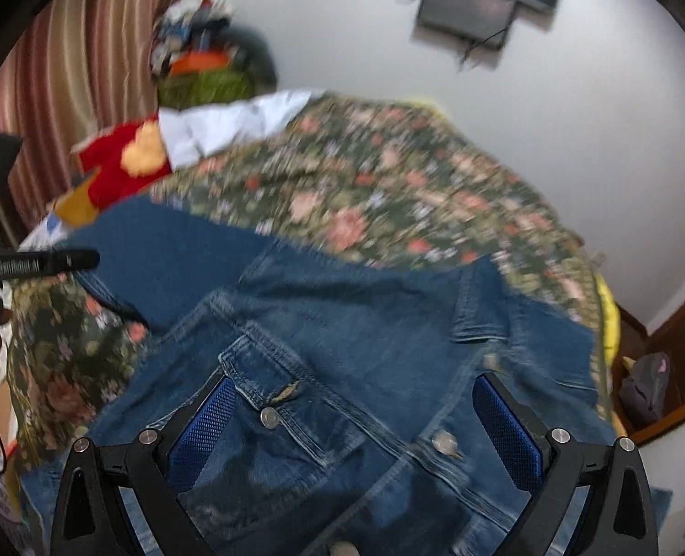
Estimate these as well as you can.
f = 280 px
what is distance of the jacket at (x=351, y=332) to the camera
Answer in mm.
~234 millimeters
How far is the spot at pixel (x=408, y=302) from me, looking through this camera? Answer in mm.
~253 millimeters
